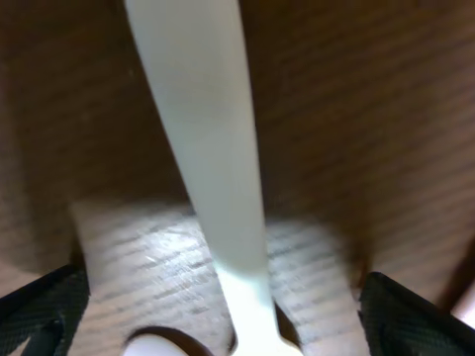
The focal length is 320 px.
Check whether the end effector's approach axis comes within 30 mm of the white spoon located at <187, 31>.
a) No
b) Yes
a
